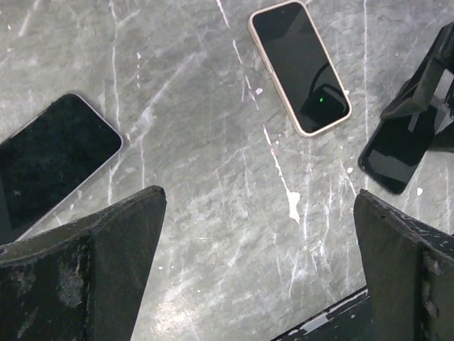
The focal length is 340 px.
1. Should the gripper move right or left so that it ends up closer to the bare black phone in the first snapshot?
left
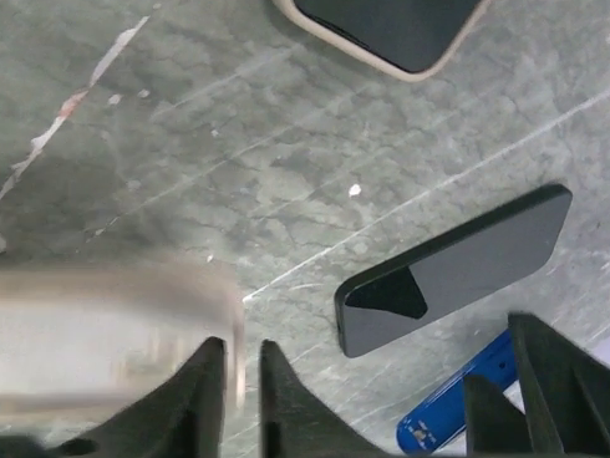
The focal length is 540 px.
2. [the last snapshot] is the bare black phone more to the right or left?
right
